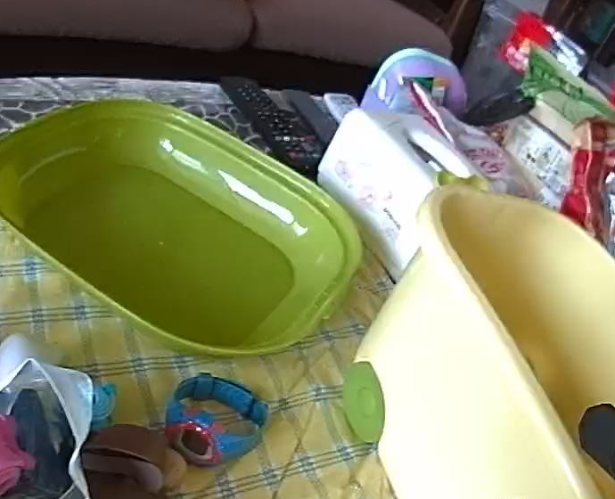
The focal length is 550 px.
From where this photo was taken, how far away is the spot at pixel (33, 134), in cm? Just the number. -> 39.3
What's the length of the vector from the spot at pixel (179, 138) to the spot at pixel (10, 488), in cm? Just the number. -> 34.0
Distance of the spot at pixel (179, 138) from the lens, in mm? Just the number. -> 470
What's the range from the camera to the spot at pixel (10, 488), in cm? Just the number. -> 19.6
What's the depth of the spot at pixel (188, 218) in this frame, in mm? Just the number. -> 447
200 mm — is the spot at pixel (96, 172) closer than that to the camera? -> No
